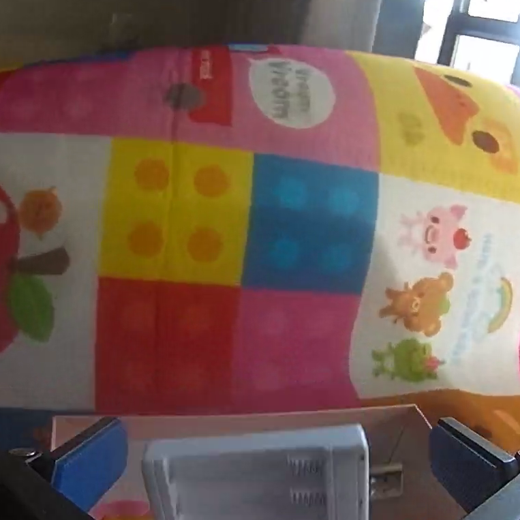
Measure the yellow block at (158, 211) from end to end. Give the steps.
Actual size: about 9.9 cm
Edge pixels: (105, 206), (247, 220)
Size in the image = sqrt((247 - 105)^2 + (220 - 206)^2) = 143 px
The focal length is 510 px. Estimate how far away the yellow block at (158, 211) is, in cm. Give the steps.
Distance = focal length * actual size / size in the image = 510 * 9.9 / 143 = 35.3 cm
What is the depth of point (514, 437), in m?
0.391
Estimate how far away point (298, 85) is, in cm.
38.3
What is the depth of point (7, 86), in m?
0.327
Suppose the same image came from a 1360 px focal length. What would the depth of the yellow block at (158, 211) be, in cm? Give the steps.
Distance = focal length * actual size / size in the image = 1360 * 9.9 / 143 = 94.2 cm
